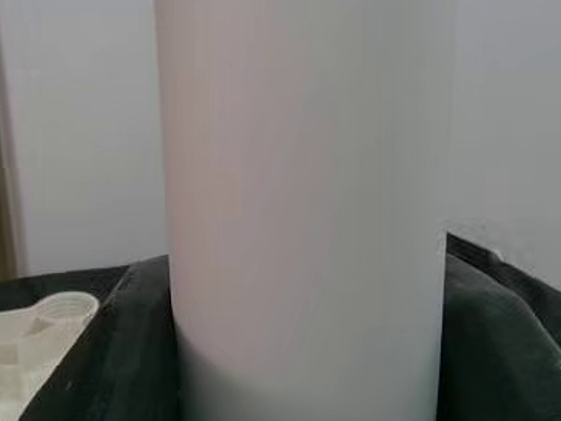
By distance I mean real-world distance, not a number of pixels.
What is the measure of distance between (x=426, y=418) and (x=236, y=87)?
0.041 meters

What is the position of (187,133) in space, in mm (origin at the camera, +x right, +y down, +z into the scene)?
(-10, -8, 66)

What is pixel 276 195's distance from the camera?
0.201ft

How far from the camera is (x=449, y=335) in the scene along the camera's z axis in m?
0.071

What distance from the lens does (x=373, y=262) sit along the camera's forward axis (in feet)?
0.206

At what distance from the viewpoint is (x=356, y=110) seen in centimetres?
6.1

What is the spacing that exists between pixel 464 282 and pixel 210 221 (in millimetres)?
32

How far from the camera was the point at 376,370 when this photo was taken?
64 mm

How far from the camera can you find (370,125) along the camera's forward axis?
0.061m

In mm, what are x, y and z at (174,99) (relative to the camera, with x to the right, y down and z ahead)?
(-11, -12, 67)

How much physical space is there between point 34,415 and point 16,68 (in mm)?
573

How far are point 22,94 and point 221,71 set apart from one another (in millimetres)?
572

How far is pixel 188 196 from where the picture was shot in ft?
0.219

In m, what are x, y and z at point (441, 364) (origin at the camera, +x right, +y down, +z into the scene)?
(0.018, 0.017, 0.071)

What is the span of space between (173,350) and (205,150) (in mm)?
23

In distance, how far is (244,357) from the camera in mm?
64

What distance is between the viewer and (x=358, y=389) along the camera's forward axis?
2.51 inches
